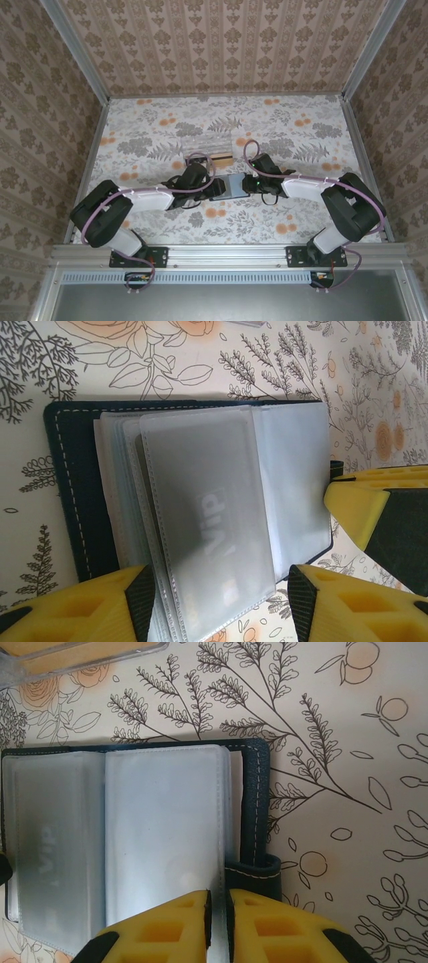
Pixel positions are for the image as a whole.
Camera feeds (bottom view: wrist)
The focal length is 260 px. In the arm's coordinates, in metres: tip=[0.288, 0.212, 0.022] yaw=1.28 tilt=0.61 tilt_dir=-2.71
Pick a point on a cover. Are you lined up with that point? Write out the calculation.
Cover: at (254, 795)
Going straight down, the gripper lands at: (219, 901)
Error right in the picture ≈ 0.013 m
Error up in the picture ≈ 0.038 m
Picture right, in the arm's axes = (cos(yaw), sin(yaw)) = (cos(1.28), sin(1.28)) = (0.287, 0.958)
Picture up, in the arm's axes = (-sin(yaw), cos(yaw)) = (-0.958, 0.287)
Move = error right · picture right + error up · picture up = 0.013 · (0.287, 0.958) + 0.038 · (-0.958, 0.287) = (-0.033, 0.023) m
New position = tip + move = (0.288, 0.212) + (-0.033, 0.023) = (0.255, 0.235) m
Distance to move = √((-0.033)² + 0.023²) = 0.040 m
Lined up (within 0.02 m)? 0.040 ≥ 0.02, so no
